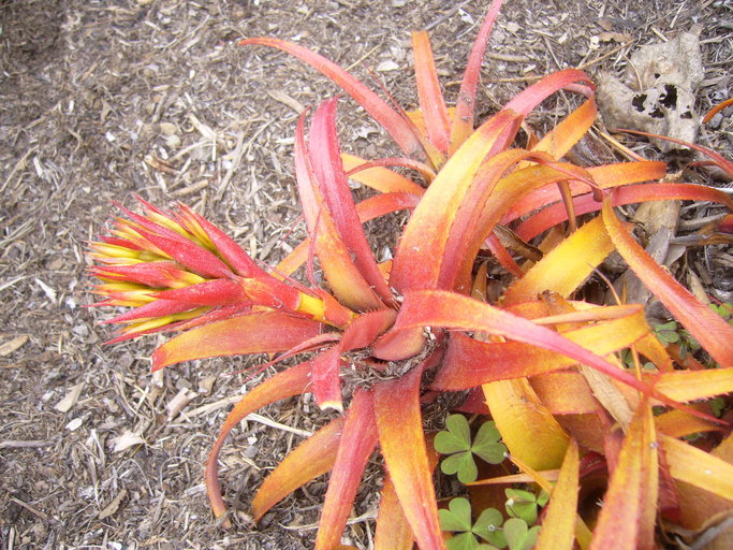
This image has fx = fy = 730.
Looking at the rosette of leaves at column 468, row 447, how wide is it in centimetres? 4.1
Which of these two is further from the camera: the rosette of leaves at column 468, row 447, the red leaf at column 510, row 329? rosette of leaves
